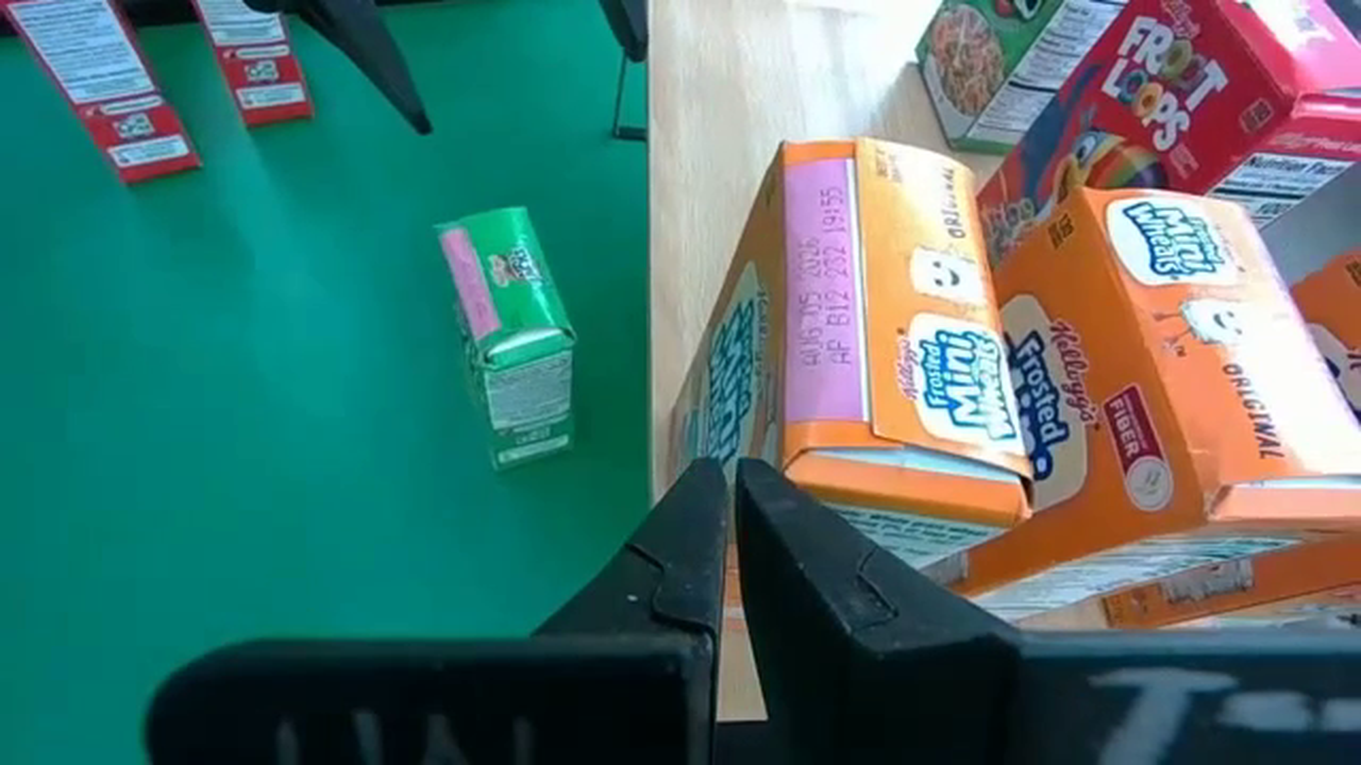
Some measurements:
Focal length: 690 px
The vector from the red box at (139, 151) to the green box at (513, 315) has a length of 0.294 m.
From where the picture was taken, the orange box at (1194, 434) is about 0.115 m away.
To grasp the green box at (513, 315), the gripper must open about 0.042 m.
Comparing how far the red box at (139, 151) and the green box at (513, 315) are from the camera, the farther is the red box.
